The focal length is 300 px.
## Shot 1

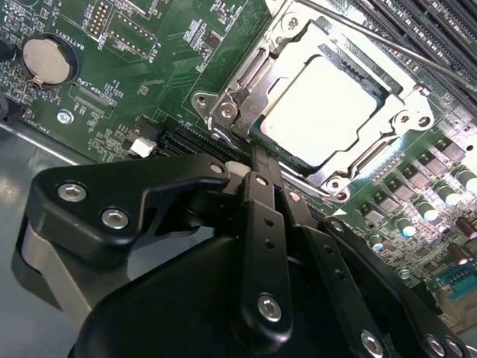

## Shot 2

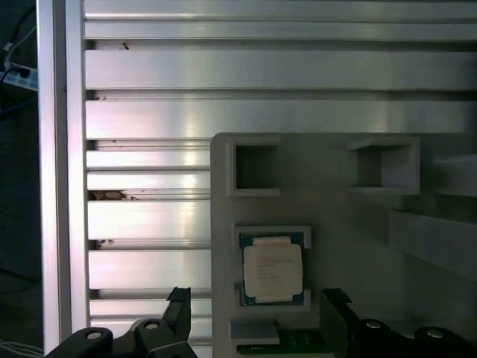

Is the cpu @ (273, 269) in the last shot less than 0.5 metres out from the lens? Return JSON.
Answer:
{"value": true}
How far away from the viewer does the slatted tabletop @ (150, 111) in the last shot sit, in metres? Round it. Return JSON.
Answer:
{"value_m": 0.23}
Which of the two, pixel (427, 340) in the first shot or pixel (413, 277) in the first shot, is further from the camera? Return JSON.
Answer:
{"value": "pixel (413, 277) in the first shot"}
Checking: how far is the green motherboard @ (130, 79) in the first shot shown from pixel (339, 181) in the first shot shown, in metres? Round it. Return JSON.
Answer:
{"value_m": 0.12}
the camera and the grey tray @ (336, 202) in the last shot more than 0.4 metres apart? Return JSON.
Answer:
{"value": false}
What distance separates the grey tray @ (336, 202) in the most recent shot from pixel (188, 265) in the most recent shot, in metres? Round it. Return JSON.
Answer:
{"value_m": 0.13}
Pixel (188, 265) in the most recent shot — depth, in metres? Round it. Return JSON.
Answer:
{"value_m": 0.23}
